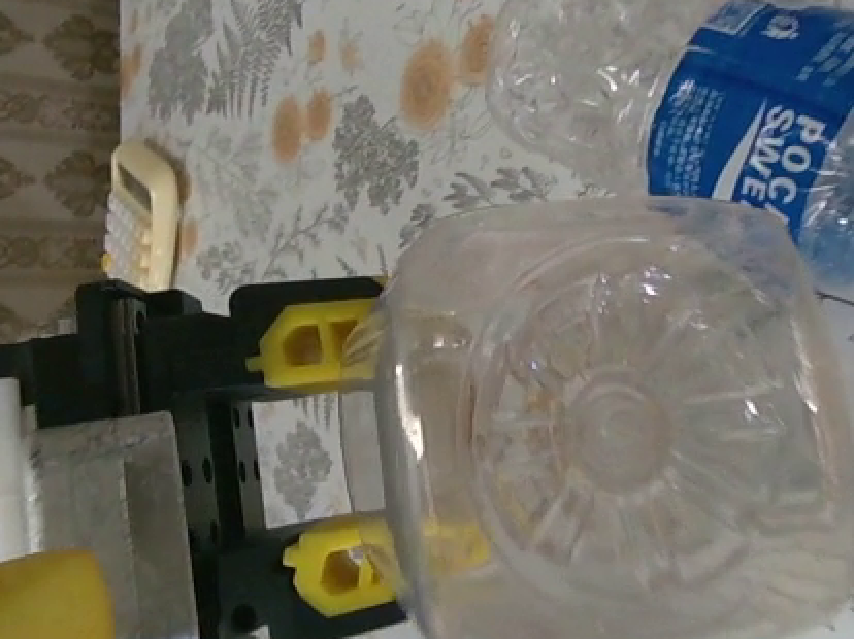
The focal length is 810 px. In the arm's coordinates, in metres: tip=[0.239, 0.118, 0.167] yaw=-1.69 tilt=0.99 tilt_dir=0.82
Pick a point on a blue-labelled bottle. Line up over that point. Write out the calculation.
Blue-labelled bottle: at (793, 122)
Spot straight below the gripper: (552, 573)
Error right in the picture ≈ -0.018 m, after correcting for the viewing angle (in raw pixels, the point is right of the landing spot)
Error up in the picture ≈ 0.074 m
Picture right, in the arm's axes = (cos(yaw), sin(yaw)) = (cos(-1.69), sin(-1.69)) = (-0.119, -0.993)
Picture up, in the arm's axes = (-sin(yaw), cos(yaw)) = (0.993, -0.119)
Move = error right × picture right + error up × picture up = -0.018 × (-0.119, -0.993) + 0.074 × (0.993, -0.119) = (0.076, 0.009) m
Goal = tip + move = (0.239, 0.118) + (0.076, 0.009) = (0.315, 0.127) m
Length of the move = √(0.076² + 0.009²) = 0.077 m
Lined up already (within 0.02 m)? 0.077 ≥ 0.02, so no
